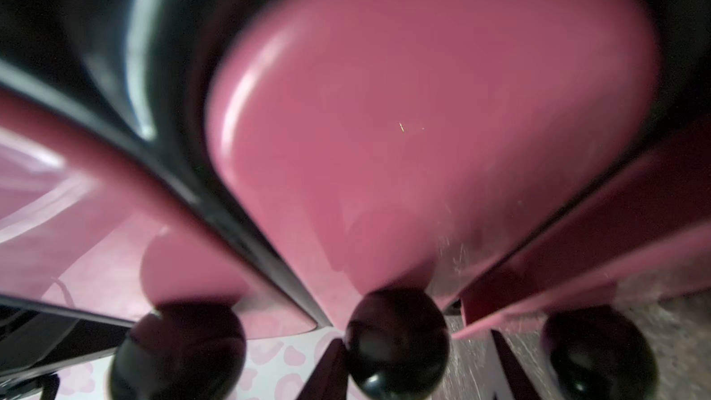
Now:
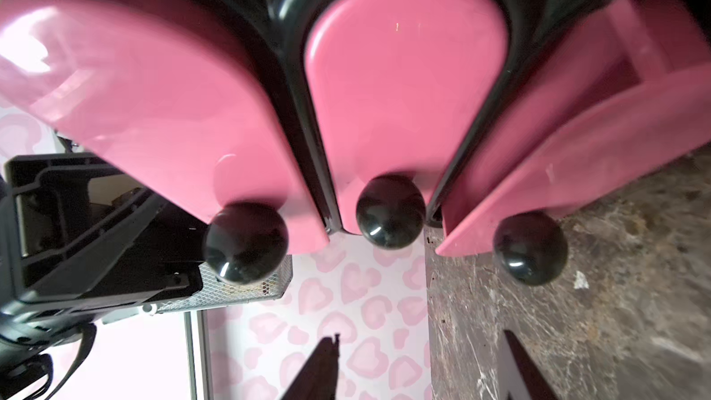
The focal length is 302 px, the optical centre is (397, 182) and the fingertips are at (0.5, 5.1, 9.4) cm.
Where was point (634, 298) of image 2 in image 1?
[669, 386]
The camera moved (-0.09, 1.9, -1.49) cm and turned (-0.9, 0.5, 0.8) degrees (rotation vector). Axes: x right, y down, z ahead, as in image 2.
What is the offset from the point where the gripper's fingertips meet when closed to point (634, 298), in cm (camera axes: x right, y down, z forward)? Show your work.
Match in image 1: (669, 386)
Lens distortion: small
Without the rotation = (669, 386) rotated by (0.9, -0.5, -0.8) degrees = (664, 374)
Disparity in y = 374 − 298 = 76 px
Pixels from centre = 374 − 182 = 192 px
Depth = (focal length × move down − pixels from centre × move ahead) / disparity = (302 × 1.9 − 192 × (-1.49)) / 76 = (573.8 − (-286.08)) / 76 = 859.88 / 76 = 11.3 cm
Right of the camera ≈ 8.9 cm
Down from the camera ≈ 4.1 cm
Offset = (right, down, depth) − fingertips = (8.9, 4.1, 11.3) − (0.5, 5.1, 9.4) = (8.4, -1.0, 1.9) cm
If I closed now, would that point be between the fingertips? no
